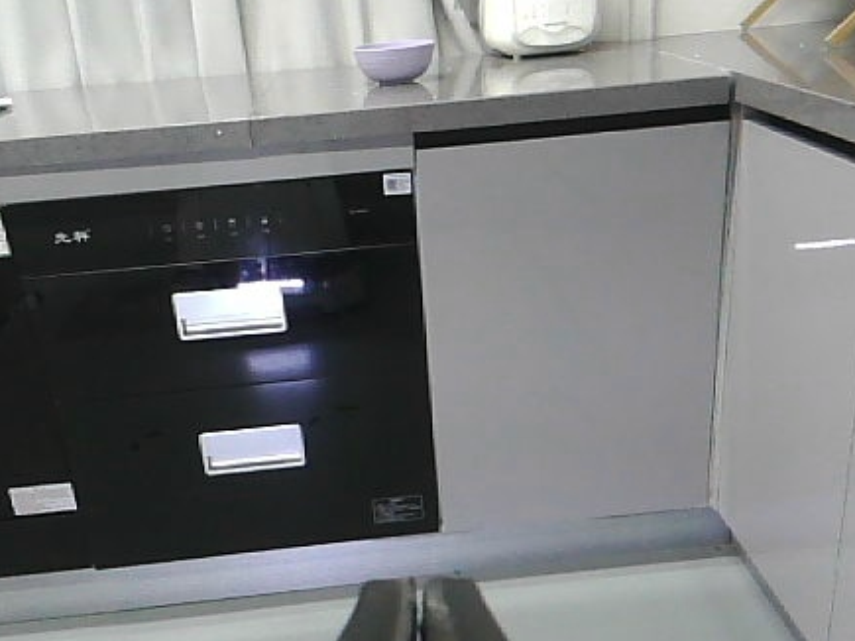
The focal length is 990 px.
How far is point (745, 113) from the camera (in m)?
1.389
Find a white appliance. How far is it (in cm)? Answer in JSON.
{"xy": [533, 10], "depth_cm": 174.1}
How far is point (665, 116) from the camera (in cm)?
141.9
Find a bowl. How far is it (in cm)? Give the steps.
Pixel: (398, 59)
Edge pixels: (356, 61), (429, 61)
Size in pixels = 429 - 356 = 73 px
Physical size ~ 11.5 cm
Depth = focal length * physical size / size in pixels = 990 * 11.5 / 73 = 156.0 cm
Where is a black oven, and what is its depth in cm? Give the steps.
Pixel: (232, 329)
Edge pixels: (53, 386), (425, 349)
Size in pixels = sqrt((425 - 53)**2 + (386 - 349)**2) = 374 px
Physical size ~ 57.9 cm
Depth = focal length * physical size / size in pixels = 990 * 57.9 / 374 = 153.3 cm
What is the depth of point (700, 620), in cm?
160.4
